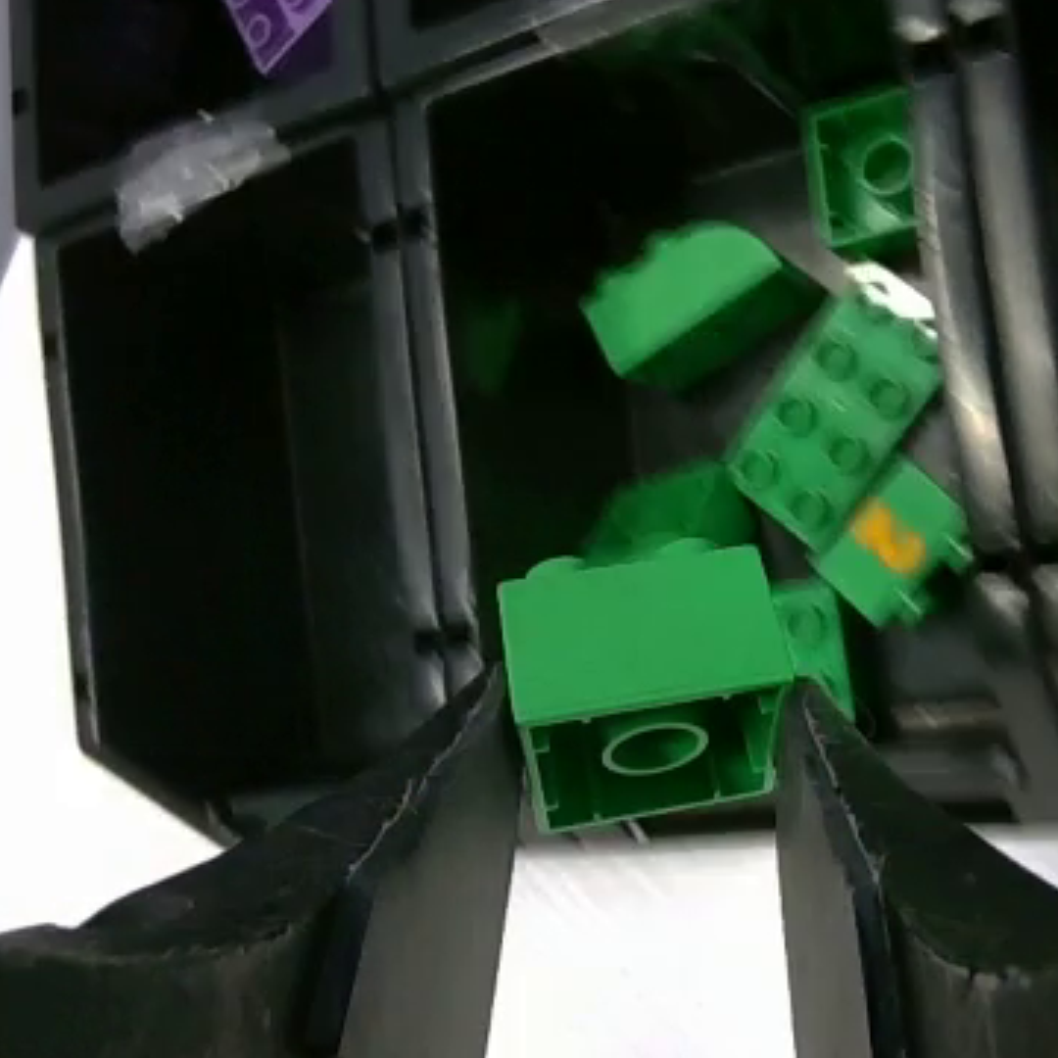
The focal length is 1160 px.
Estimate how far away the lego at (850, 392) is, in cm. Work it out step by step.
Physical size ≈ 5.5 cm
Endpoints: (770, 513), (900, 318)
Size in pixels = √((900 − 770)² + (513 − 318)²) = 234 px
Distance = focal length × physical size ÷ size in pixels = 1160 × 5.5 ÷ 234 = 27.3 cm
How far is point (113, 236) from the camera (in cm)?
29.2
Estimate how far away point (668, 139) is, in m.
0.276
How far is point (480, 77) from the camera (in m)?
0.236
